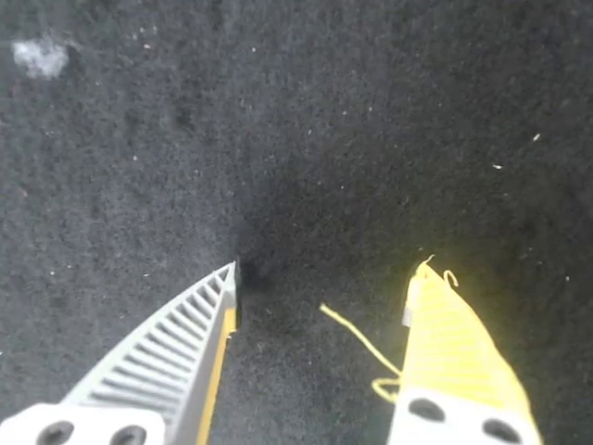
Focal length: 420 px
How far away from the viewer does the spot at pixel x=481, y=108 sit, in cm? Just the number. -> 11.3
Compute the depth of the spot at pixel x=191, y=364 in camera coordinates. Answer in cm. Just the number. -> 8.4
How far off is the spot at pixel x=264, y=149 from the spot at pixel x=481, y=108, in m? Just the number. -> 0.059
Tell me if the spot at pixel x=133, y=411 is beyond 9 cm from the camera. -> no
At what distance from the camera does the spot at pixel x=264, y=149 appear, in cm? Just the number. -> 11.8
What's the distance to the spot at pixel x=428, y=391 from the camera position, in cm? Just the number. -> 7.6
